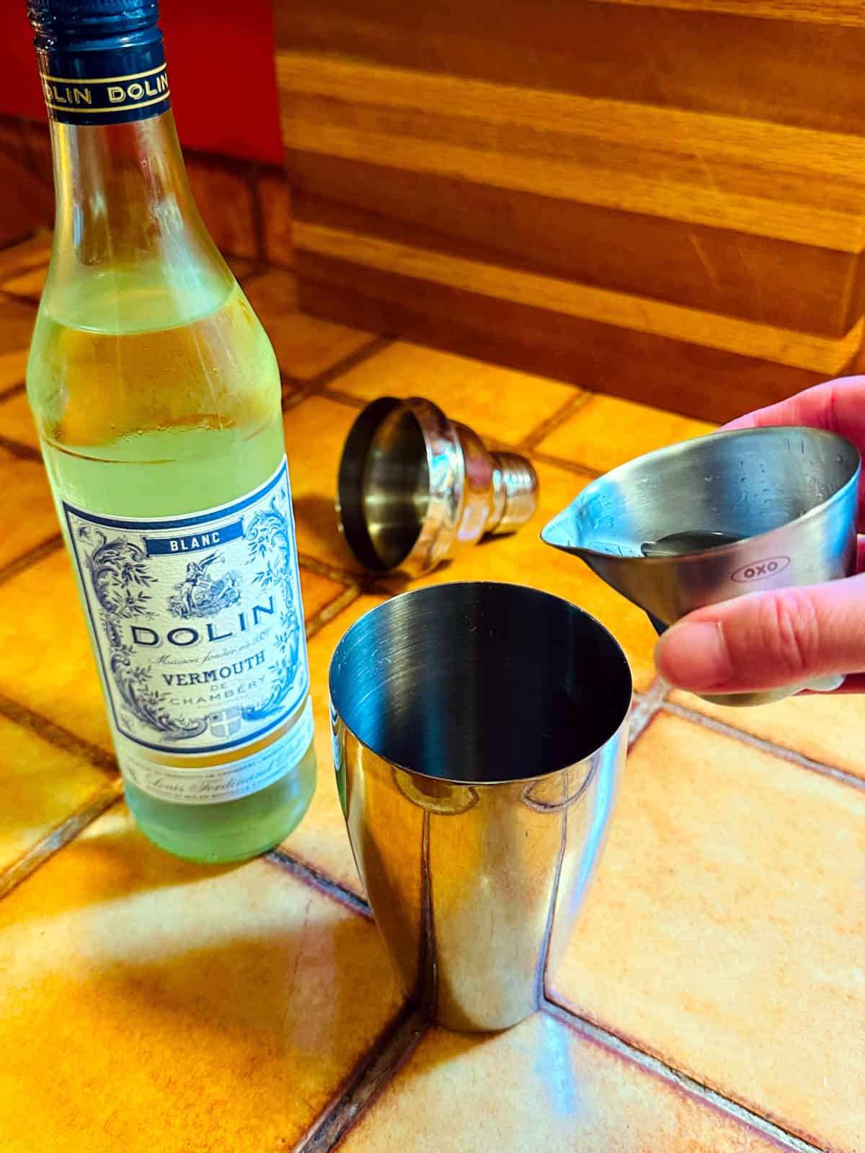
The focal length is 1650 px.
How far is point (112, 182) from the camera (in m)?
0.566
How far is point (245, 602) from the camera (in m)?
0.582
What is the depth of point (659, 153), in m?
0.856
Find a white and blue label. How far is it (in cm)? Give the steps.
Position in the image: (197, 625)
Edges: (186, 517), (213, 798)
Size in pixels = √((213 − 186)² + (798 − 517)²) = 282 px
Actual size ≈ 10.0 cm
Depth = focal length × actual size / size in pixels = 1650 × 10.0 / 282 = 58.5 cm
